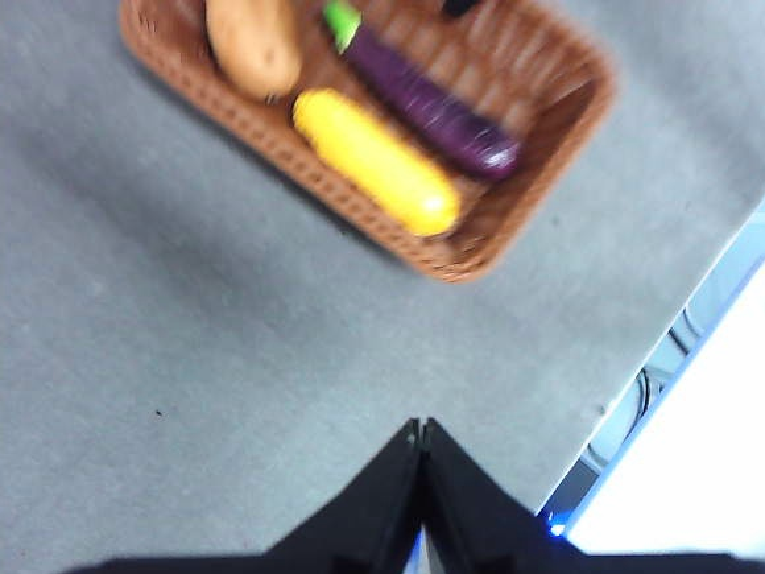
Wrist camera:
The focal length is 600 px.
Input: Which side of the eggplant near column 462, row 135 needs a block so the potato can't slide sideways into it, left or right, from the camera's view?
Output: left
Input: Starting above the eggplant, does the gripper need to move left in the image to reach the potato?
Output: yes
